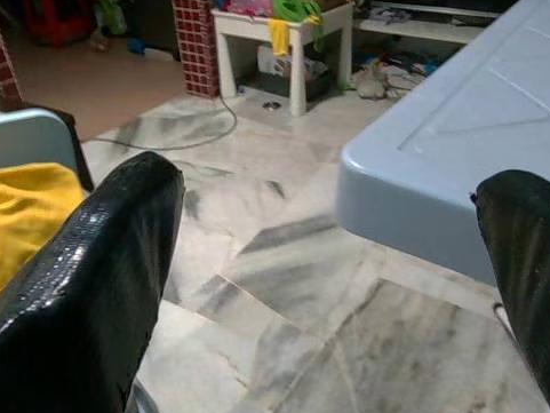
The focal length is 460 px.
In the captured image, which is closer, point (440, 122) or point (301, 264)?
point (440, 122)

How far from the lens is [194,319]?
1068 millimetres

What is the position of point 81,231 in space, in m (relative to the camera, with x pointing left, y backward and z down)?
(0.028, -0.069, 0.004)

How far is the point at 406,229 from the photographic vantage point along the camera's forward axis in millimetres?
240

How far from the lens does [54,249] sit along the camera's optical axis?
2.63 inches

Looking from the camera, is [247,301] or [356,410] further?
[247,301]

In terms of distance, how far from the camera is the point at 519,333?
0.286 ft

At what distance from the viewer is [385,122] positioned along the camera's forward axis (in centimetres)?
27.9

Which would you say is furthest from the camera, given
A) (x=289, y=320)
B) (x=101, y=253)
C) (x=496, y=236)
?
(x=289, y=320)

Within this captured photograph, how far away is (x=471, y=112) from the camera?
0.279 m

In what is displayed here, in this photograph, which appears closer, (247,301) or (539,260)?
(539,260)

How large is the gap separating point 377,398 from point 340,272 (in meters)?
0.330

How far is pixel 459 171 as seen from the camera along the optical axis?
23.7cm

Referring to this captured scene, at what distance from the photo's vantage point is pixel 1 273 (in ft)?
1.319

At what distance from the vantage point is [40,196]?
444mm

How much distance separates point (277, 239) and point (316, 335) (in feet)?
1.062

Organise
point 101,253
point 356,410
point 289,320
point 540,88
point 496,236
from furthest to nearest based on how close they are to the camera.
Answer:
1. point 289,320
2. point 356,410
3. point 540,88
4. point 496,236
5. point 101,253

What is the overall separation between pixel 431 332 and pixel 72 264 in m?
1.045

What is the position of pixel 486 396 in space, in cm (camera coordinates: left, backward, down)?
(-40.5, -88.7, 36.2)

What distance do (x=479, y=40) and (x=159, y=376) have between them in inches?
33.67

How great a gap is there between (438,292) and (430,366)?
0.669 feet

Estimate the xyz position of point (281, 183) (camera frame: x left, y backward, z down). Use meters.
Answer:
(-0.023, -1.472, -0.074)

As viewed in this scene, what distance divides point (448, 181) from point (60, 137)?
0.520 meters
